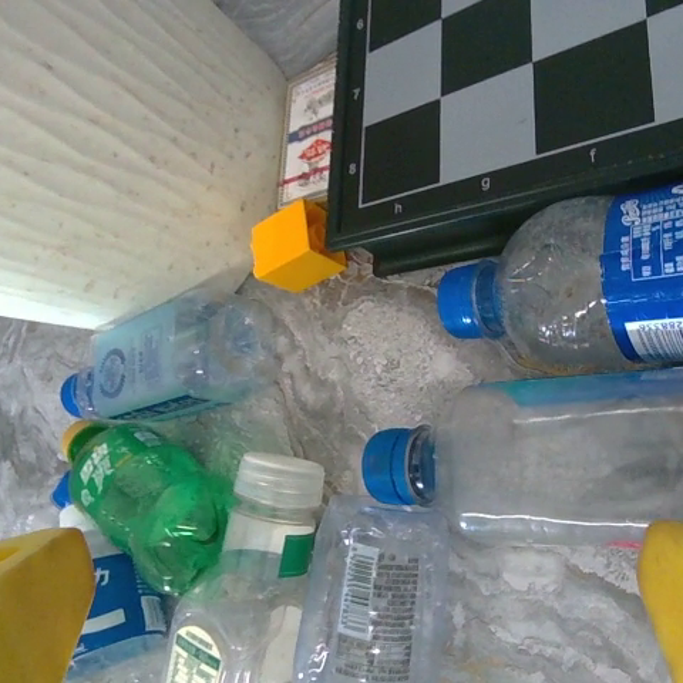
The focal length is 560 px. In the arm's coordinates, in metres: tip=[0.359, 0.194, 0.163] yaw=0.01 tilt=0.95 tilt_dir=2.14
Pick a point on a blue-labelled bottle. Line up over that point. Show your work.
Blue-labelled bottle: at (672, 271)
Going straight down, the gripper lands at: (553, 536)
Gap right in the picture ≈ 0.045 m
Gap up in the picture ≈ 0.070 m
Picture right, in the arm's axes = (cos(yaw), sin(yaw)) = (cos(0.01), sin(0.01)) = (1.000, 0.010)
Picture up, in the arm's axes = (-sin(yaw), cos(yaw)) = (-0.010, 1.000)
Move = gap right × picture right + gap up × picture up = 0.045 × (1.000, 0.010) + 0.070 × (-0.010, 1.000) = (0.044, 0.070) m
Goal = tip + move = (0.359, 0.194) + (0.044, 0.070) = (0.403, 0.264) m
Length of the move = √(0.044² + 0.070²) = 0.083 m
Lined up already (within 0.02 m)? 0.083 ≥ 0.02, so no
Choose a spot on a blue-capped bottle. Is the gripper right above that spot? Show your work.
Blue-capped bottle: at (586, 456)
Going straight down, the gripper lands at: (553, 536)
Gap right in the picture ≈ 0.013 m
Gap up in the picture ≈ 0.023 m
Picture right, in the arm's axes = (cos(yaw), sin(yaw)) = (cos(0.01), sin(0.01)) = (1.000, 0.010)
Picture up, in the arm's axes = (-sin(yaw), cos(yaw)) = (-0.010, 1.000)
Move = gap right × picture right + gap up × picture up = 0.013 × (1.000, 0.010) + 0.023 × (-0.010, 1.000) = (0.013, 0.023) m
Goal = tip + move = (0.359, 0.194) + (0.013, 0.023) = (0.372, 0.217) m
Length of the move = √(0.013² + 0.023²) = 0.026 m
Lined up (within 0.02 m)? 0.026 ≥ 0.02, so no
